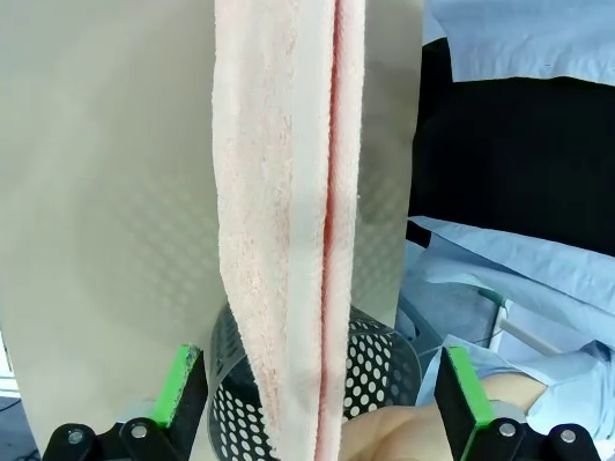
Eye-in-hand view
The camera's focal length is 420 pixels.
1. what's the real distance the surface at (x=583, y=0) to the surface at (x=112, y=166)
~576 mm.
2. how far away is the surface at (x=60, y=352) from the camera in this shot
~492 mm.
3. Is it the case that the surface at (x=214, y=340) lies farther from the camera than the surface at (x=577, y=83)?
Yes.
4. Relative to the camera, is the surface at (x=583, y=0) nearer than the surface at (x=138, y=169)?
Yes.
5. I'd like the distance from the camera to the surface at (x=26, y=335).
~473 mm.
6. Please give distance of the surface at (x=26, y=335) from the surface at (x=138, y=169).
~286 mm.
